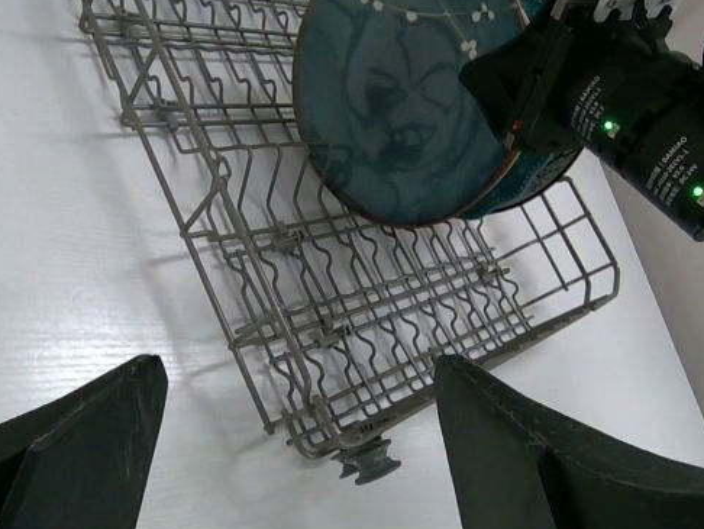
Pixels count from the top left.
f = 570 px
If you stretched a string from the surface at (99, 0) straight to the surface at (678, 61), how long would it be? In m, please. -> Approx. 0.420 metres
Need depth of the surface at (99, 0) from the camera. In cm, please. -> Approx. 46.2 centimetres
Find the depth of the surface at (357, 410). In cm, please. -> Approx. 43.4 centimetres
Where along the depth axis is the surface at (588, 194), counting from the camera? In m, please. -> Approx. 0.854 metres
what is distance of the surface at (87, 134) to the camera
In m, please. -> Approx. 0.405 metres
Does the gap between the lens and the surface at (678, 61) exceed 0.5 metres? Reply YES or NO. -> NO
